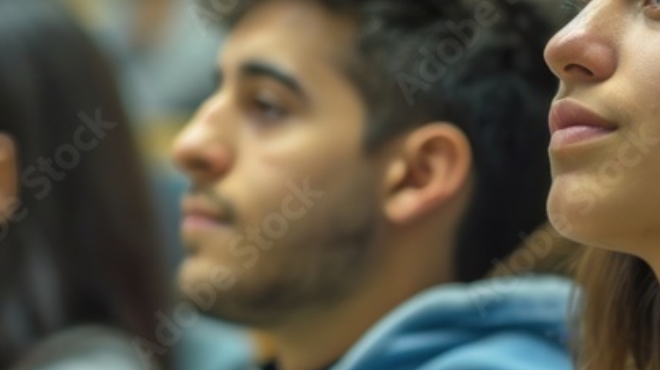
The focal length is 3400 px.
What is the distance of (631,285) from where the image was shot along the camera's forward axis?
8.60ft

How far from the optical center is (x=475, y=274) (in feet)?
11.2

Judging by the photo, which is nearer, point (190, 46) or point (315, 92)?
point (315, 92)

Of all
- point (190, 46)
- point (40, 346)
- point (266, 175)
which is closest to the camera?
point (266, 175)

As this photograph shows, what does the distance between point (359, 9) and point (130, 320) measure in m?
0.76

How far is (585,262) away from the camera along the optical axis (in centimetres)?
272

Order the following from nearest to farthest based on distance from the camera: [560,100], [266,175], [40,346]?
[560,100] → [266,175] → [40,346]

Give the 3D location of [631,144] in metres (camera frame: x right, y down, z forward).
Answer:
(0.20, -0.03, 2.25)

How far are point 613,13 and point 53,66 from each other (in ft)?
6.36

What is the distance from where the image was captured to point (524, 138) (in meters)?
3.38

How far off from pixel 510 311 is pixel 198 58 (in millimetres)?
5559

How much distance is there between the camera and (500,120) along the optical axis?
337 centimetres

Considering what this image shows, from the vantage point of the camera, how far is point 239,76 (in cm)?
341

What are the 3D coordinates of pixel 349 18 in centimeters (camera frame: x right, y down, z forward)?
(2, -17, 342)

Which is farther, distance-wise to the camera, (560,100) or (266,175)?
(266,175)

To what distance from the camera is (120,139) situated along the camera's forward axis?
4.15 m

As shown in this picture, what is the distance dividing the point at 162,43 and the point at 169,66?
0.56 meters

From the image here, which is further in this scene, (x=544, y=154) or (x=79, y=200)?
(x=79, y=200)

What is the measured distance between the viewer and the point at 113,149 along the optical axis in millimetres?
4133

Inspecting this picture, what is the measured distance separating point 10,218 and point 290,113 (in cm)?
83

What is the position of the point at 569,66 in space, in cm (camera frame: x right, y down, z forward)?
(17, -8, 236)

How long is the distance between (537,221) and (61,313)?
0.84 meters

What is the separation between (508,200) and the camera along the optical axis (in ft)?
11.1
